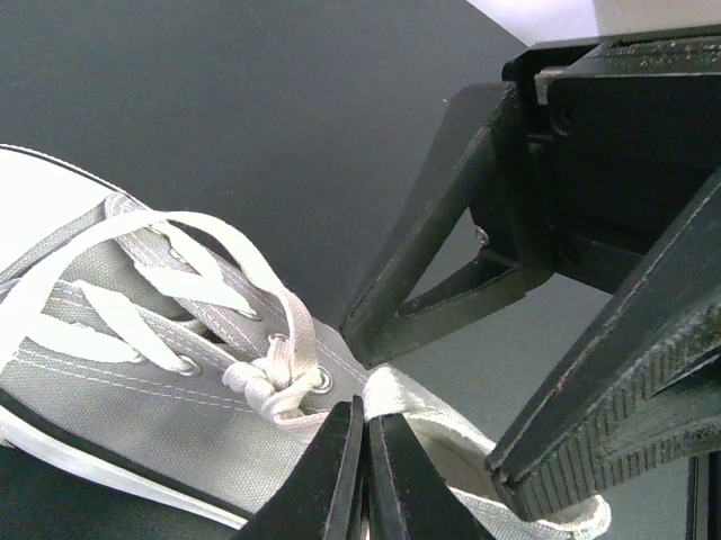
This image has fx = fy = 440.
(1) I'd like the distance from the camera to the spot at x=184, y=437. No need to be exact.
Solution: Around 14 cm.
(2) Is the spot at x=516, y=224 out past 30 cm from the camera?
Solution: no
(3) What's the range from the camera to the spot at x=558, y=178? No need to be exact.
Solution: 13 cm, roughly.
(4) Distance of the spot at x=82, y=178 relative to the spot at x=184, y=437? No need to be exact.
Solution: About 10 cm, straight-line.
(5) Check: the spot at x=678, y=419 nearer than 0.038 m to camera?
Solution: no
